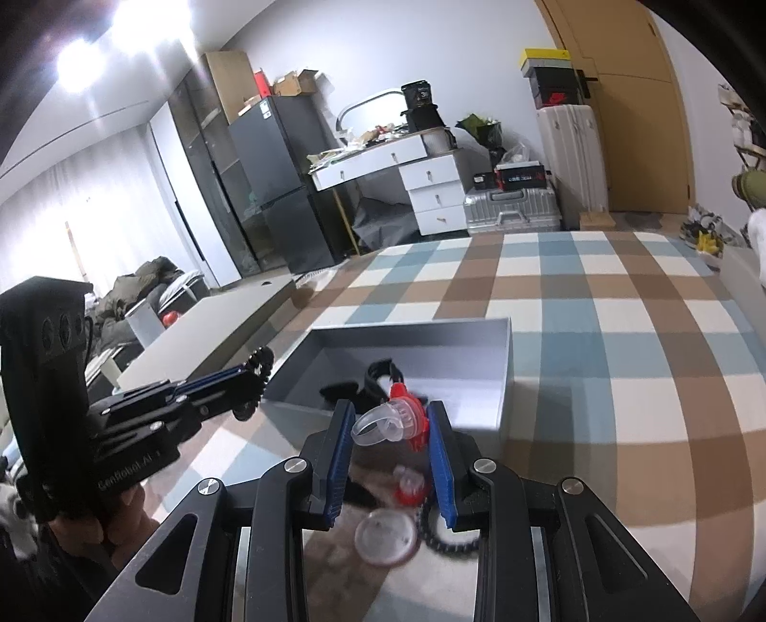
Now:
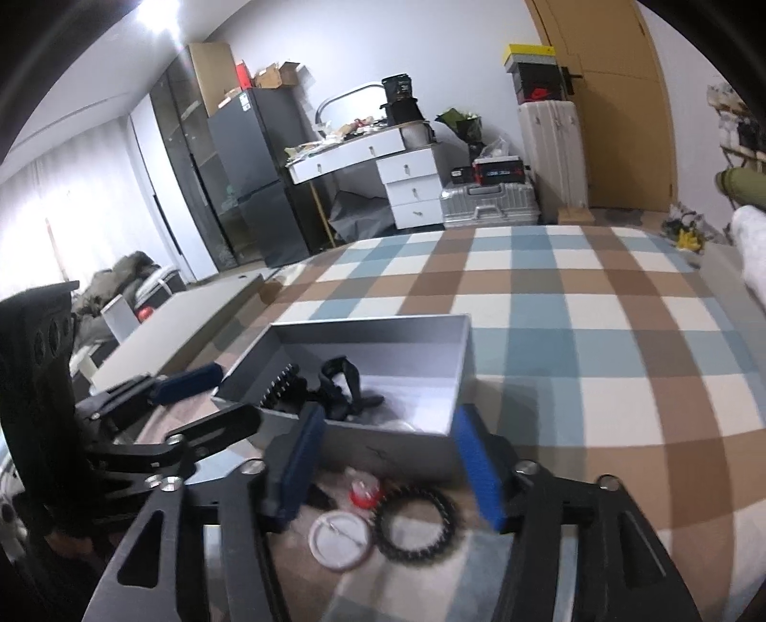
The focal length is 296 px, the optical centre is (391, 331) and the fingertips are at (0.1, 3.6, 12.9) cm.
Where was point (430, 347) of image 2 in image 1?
[474, 350]
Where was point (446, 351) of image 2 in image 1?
[491, 354]
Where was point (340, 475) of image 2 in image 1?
[387, 474]
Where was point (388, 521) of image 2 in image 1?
[434, 517]
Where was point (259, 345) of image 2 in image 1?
[300, 348]
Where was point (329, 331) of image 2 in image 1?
[371, 335]
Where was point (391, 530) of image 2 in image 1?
[437, 526]
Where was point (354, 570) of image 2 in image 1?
[400, 566]
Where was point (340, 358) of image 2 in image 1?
[386, 361]
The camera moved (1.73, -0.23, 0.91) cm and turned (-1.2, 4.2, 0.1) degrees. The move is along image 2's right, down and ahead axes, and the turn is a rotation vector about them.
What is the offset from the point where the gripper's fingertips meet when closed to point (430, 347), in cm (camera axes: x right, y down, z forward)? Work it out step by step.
Match in image 1: (474, 350)
Lens distortion: small
Without the rotation = (474, 350) rotated by (1.2, -4.2, -0.1) degrees = (451, 343)
Shift in x = 451 - 430 = 21 px
Pixels from centre = 451 - 391 = 60 px
Depth = (focal length * move right - pixels from centre * move ahead) / shift = (296 * 1.73 - 60 * 0.91) / 21 = (512.08 - 54.6) / 21 = 457.48 / 21 = 21.8 cm
Right of the camera = (x - centre x) * depth / focal length = (430 - 391) * 21.8 / 296 = 2.9 cm
Down from the camera = (y - centre y) * depth / focal length = (347 - 331) * 21.8 / 296 = 1.2 cm
Offset = (right, down, depth) - fingertips = (2.9, 1.2, 21.8) - (0.1, 3.6, 12.9) = (2.8, -2.4, 8.9) cm
Between the fingers? no
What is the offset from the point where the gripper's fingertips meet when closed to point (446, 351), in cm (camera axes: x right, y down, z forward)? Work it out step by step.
Match in image 1: (491, 354)
Lens distortion: too large to triangulate
Depth by eye: about 22.2 cm
Right of the camera = (x - centre x) * depth / focal length = (446 - 391) * 22.2 / 296 = 4.1 cm
Down from the camera = (y - centre y) * depth / focal length = (351 - 331) * 22.2 / 296 = 1.5 cm
Offset = (right, down, depth) - fingertips = (4.1, 1.5, 22.2) - (0.1, 3.6, 12.9) = (4.0, -2.1, 9.3) cm
Between the fingers? no
